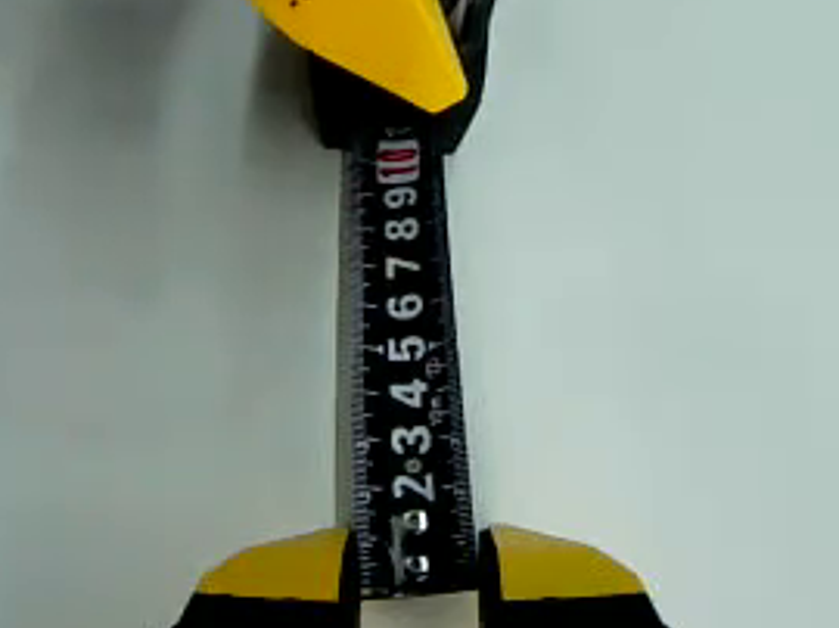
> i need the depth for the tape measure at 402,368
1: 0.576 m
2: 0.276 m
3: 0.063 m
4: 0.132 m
4
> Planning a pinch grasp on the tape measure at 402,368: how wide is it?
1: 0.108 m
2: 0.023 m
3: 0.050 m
2
